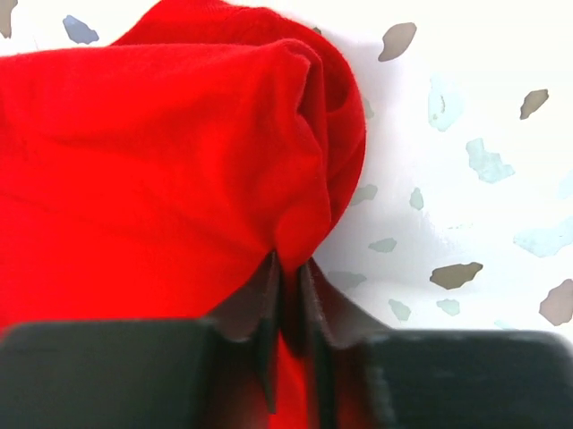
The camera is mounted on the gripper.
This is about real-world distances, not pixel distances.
[request] what is distance between the spot at <239, 56> and the spot at <146, 92>
[reply] That's roughly 3.5 cm.
[request] Camera distance of the spot at <208, 267>?
[reply] The camera is 15.4 cm from the spot at <208, 267>.
[request] Of the spot at <239, 56> and the spot at <146, 341>, which lies nearer to the camera?
[reply] That's the spot at <146, 341>.
[request] Checking: how far is the spot at <341, 130> from my camera right now?
[reply] 12.1 cm from the camera.
